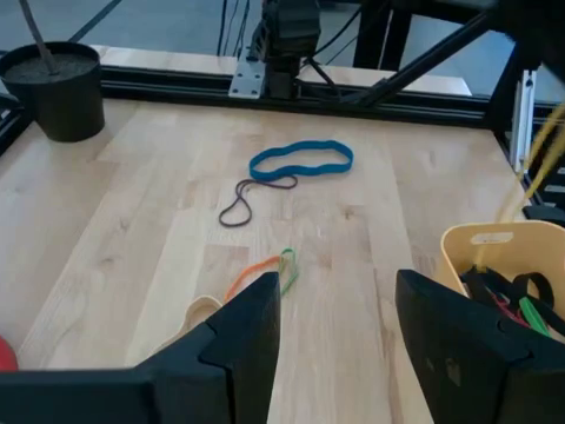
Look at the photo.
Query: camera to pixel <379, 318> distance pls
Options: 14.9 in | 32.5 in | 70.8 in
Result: 14.9 in
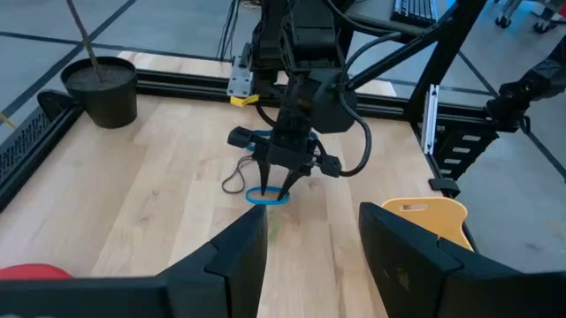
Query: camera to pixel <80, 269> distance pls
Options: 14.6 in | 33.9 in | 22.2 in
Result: 14.6 in
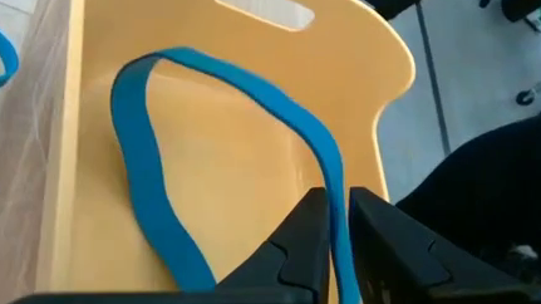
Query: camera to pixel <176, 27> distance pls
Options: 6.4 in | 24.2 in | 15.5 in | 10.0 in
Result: 6.4 in
